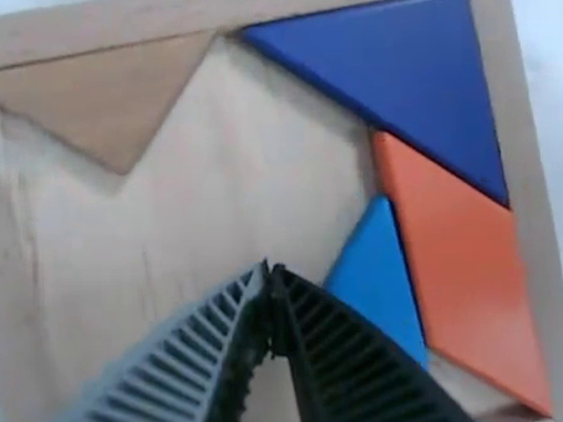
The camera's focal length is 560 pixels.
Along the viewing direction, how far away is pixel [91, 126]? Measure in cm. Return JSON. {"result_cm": 10.8}
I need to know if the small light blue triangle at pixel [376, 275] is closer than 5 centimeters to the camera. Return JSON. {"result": false}
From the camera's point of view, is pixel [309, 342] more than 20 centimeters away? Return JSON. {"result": false}
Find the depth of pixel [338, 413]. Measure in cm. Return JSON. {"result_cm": 8.8}
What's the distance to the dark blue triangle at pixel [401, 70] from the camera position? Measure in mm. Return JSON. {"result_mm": 114}
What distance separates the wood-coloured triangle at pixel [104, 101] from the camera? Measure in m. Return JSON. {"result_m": 0.108}
